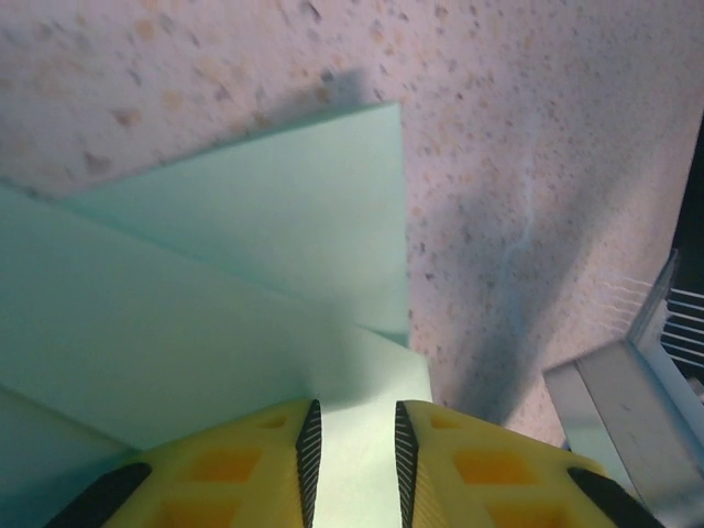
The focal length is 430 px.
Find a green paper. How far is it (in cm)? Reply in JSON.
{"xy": [145, 343], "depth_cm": 6.3}
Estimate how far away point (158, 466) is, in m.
0.06
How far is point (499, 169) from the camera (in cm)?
13.7
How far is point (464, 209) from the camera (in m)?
0.13
